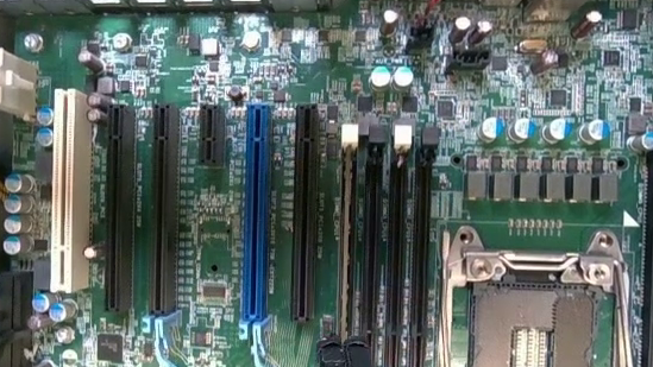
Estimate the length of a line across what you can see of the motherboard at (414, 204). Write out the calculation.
Real size ≈ 26.7 cm
Opposite edges: (16, 220), (644, 196)
Apparent size = √((644 - 16)² + (220 - 196)²) = 628 px
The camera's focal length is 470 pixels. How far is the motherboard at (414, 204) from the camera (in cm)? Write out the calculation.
Distance from the camera = focal length × real size / apparent size = 470 × 26.7 / 628 = 20.0 cm
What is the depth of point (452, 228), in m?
0.196
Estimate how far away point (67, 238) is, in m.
0.196
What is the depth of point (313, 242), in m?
0.198
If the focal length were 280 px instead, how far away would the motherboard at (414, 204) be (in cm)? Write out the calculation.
Distance from the camera = focal length × real size / apparent size = 280 × 26.7 / 628 = 11.9 cm
